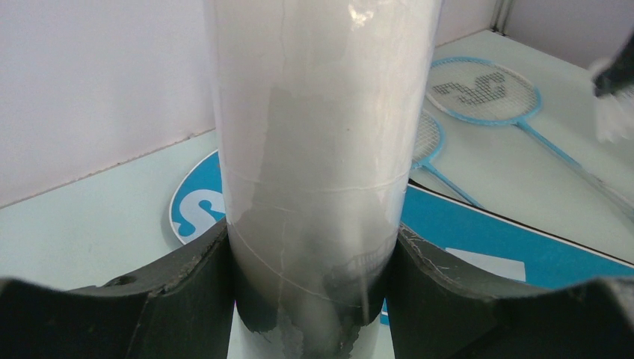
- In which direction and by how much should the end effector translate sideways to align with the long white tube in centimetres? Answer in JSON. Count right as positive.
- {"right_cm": 0.3}
